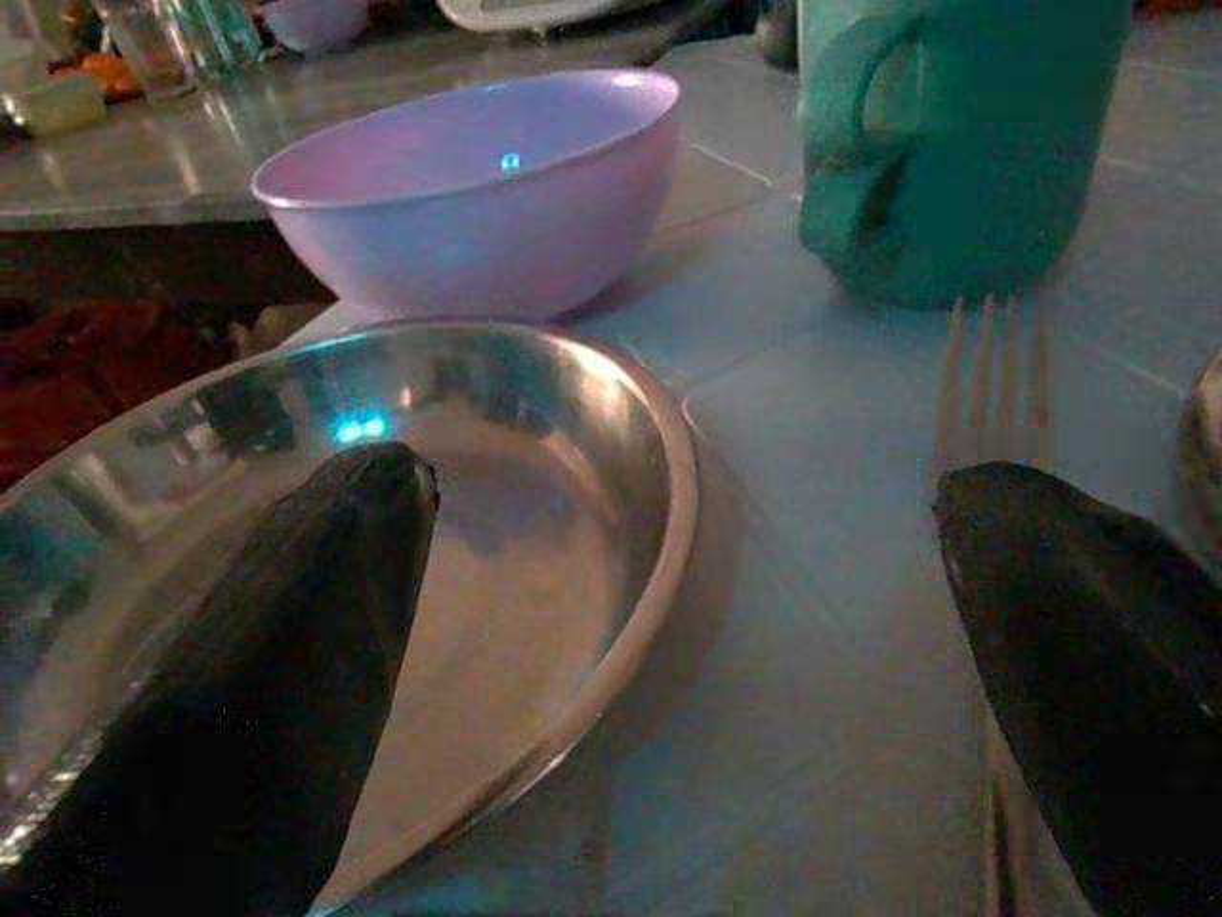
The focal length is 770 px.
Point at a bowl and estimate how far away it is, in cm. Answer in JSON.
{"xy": [506, 199], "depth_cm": 19.4}
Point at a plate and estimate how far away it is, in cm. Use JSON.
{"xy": [558, 447], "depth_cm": 18.0}
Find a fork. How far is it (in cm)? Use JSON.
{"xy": [986, 430], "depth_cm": 17.1}
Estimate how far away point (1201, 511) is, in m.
0.142
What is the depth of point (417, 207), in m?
0.193
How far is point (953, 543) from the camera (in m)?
0.094
